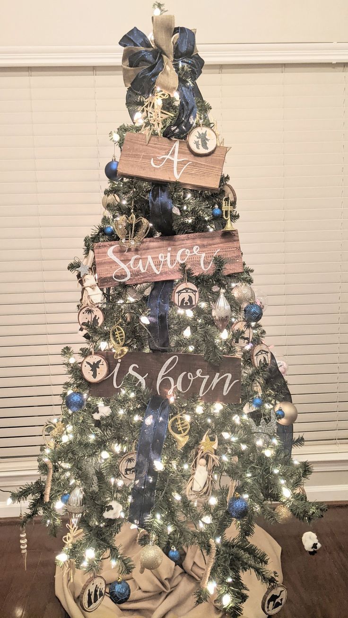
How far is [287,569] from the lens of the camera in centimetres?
204

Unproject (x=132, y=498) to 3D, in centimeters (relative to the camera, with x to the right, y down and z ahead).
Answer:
(-14, 66, 146)

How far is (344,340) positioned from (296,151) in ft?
3.74

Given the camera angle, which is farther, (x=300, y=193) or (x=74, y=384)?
(x=300, y=193)

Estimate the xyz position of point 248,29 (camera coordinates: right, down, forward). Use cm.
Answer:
(39, -146, 220)

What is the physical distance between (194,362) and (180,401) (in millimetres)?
176

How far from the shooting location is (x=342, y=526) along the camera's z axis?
232 centimetres

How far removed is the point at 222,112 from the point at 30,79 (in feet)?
3.43

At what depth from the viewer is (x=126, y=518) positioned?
62.2 inches

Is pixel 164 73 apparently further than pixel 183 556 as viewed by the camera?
No

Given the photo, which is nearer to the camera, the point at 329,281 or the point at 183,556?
the point at 183,556

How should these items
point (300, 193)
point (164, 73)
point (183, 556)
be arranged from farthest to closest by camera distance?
point (300, 193) > point (183, 556) > point (164, 73)

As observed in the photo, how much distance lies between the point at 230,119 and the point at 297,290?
3.39ft

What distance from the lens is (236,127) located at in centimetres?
234

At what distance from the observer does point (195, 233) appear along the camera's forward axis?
1.53 m

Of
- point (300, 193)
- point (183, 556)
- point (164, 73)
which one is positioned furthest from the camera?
point (300, 193)

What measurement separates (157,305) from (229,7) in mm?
1711

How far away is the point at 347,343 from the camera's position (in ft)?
8.34

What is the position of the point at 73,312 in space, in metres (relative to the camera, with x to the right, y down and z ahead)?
(-0.58, 0.02, 2.43)

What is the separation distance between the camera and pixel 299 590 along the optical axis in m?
1.91

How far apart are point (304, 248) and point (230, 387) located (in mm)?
1268

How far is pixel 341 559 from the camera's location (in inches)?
82.0

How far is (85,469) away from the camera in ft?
5.05
